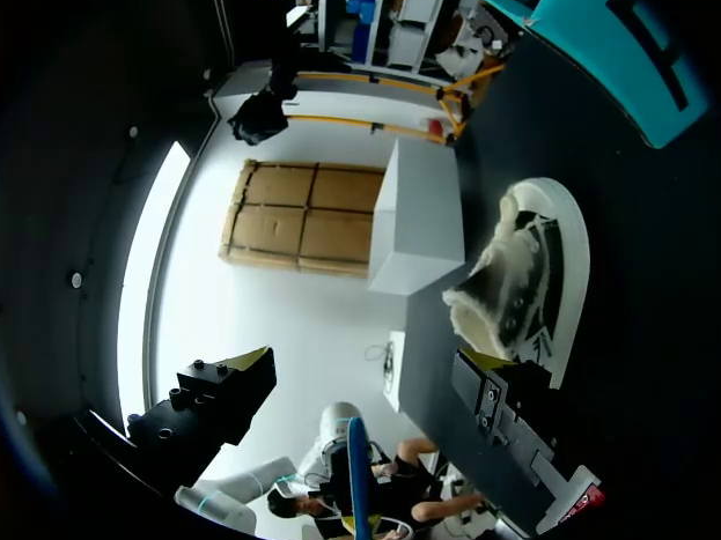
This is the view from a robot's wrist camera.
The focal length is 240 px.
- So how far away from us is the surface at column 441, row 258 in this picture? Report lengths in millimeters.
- approx. 426 millimeters
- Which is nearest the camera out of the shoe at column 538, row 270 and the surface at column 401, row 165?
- the shoe at column 538, row 270
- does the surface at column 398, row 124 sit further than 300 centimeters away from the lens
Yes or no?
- no
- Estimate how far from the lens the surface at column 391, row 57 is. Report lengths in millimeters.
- approx. 1598 millimeters
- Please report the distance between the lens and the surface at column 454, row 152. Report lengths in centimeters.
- approx. 50.0 centimeters
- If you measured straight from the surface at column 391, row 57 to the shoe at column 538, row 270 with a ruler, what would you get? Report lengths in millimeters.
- approx. 2423 millimeters
